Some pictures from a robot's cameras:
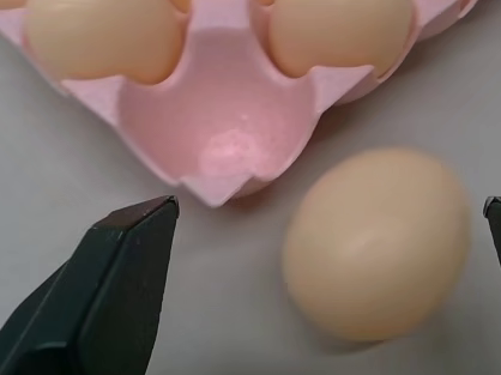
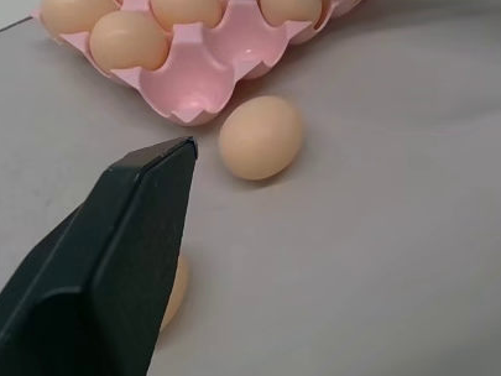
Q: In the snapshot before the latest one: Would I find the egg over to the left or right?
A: Right.
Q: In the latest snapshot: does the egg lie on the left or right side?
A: Left.
